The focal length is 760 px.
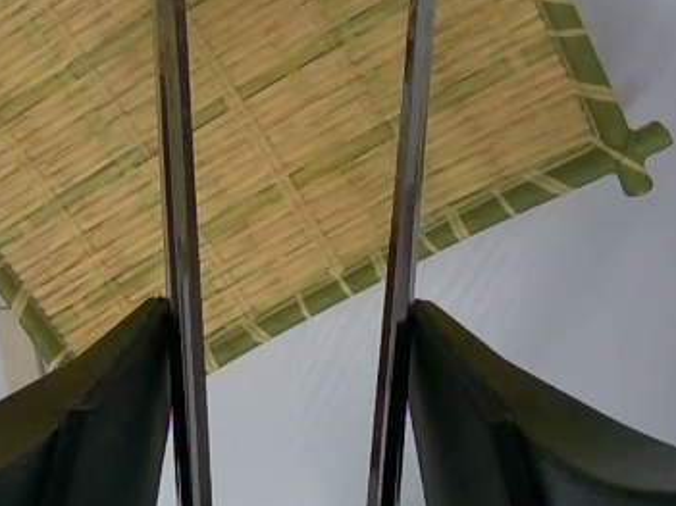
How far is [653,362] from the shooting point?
29.6 cm

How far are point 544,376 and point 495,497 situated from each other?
0.22 m

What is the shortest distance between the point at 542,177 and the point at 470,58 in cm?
4.5

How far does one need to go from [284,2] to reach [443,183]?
0.257 feet

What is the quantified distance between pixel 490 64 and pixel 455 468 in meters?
0.16

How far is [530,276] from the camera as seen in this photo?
278 mm

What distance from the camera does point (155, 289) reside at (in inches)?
10.33

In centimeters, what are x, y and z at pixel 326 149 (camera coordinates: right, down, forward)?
(-0.4, -3.4, 24.9)

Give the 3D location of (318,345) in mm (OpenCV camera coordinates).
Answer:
(-7, 34, 285)

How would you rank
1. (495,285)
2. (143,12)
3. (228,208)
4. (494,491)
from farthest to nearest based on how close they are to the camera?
(495,285)
(228,208)
(143,12)
(494,491)

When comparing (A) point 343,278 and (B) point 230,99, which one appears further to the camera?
(A) point 343,278

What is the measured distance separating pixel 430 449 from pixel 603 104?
5.81 inches

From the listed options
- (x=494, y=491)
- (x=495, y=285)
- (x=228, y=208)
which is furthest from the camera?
(x=495, y=285)

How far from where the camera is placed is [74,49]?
0.23 meters

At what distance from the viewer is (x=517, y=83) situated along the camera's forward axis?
0.778ft

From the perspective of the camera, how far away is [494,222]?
253 millimetres

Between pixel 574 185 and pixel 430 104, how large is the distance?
52mm

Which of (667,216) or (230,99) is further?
(667,216)

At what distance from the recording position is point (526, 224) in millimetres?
269

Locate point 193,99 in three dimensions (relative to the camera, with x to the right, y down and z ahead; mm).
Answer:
(-47, -50, 241)

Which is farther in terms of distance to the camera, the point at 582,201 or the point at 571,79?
the point at 582,201

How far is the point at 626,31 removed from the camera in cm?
24.3

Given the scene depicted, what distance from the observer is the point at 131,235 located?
256 millimetres
